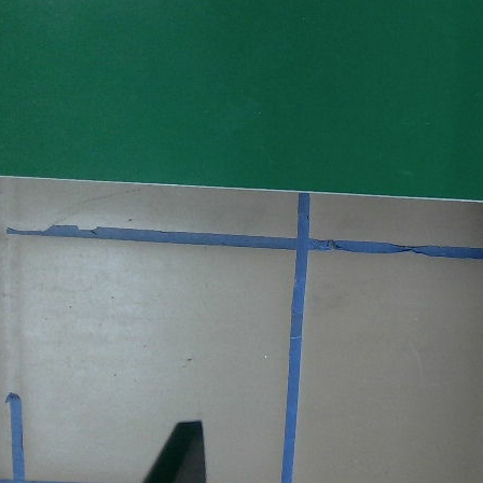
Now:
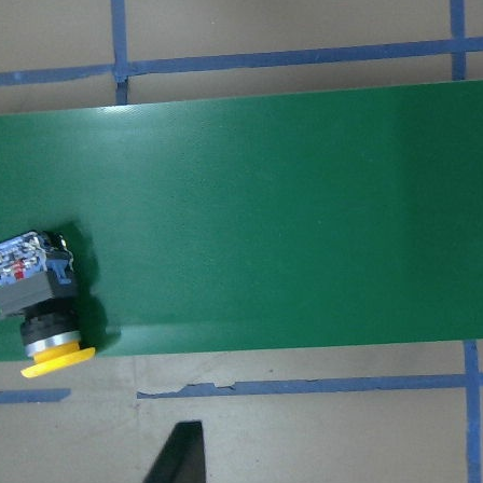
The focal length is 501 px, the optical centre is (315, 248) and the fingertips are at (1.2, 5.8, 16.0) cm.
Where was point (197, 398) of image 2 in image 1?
[62, 238]
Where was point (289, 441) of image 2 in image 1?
[141, 282]
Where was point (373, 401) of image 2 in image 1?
[217, 254]
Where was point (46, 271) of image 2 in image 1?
out of view
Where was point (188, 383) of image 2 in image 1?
[53, 224]
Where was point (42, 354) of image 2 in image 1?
out of view
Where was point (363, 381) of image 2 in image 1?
[210, 236]
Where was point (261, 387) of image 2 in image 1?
[120, 234]
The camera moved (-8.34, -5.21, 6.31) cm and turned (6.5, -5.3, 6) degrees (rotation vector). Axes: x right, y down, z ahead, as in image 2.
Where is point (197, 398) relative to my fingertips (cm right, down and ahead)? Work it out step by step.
Match in image 1: (62, 238)
Lens distortion: small
With the camera's turn undone = (62, 238) rotated by (-6.5, 5.3, -6) degrees = (119, 317)
Disparity in y = 317 - 398 = -81 px
Pixels from centre = 317 - 248 = 69 px
Depth = (focal length · move down - pixels from centre · move ahead) / disparity = (501 · (-5.21) - 69 · 6.31) / (-81) = (-2610.21 - 435.39) / (-81) = -3045.6 / (-81) = 37.6 cm
Right of the camera = (x - centre x) · depth / focal length = (197 - 315) · 37.6 / 501 = -8.9 cm
Down from the camera = (y - centre y) · depth / focal length = (398 - 248) · 37.6 / 501 = 11.3 cm
Offset = (right, down, depth) - fingertips = (-8.9, 11.3, 37.6) - (1.2, 5.8, 16.0) = (-10.1, 5.5, 21.6) cm
Would the fingertips close on that exact spot? no
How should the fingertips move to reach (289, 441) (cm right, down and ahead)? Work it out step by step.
Match in image 1: (141, 282)
Lens distortion: small
With the camera's turn undone = (141, 282) rotated by (-6.5, 5.3, -6) degrees = (196, 354)
Disparity in x = 196 - 289 = -93 px
Pixels from centre = 196 - 315 = -119 px
Depth = (focal length · move right - pixels from centre · move ahead) / disparity = (501 · (-8.34) - (-119) · 6.31) / (-93) = (-4178.34 - (-750.89)) / (-93) = -3427.45 / (-93) = 36.9 cm
Right of the camera = (x - centre x) · depth / focal length = (289 - 315) · 36.9 / 501 = -1.9 cm
Down from the camera = (y - centre y) · depth / focal length = (441 - 248) · 36.9 / 501 = 14.2 cm
Offset = (right, down, depth) - fingertips = (-1.9, 14.2, 36.9) - (1.2, 5.8, 16.0) = (-3.1, 8.4, 20.9) cm
Would the fingertips close on that exact spot? no
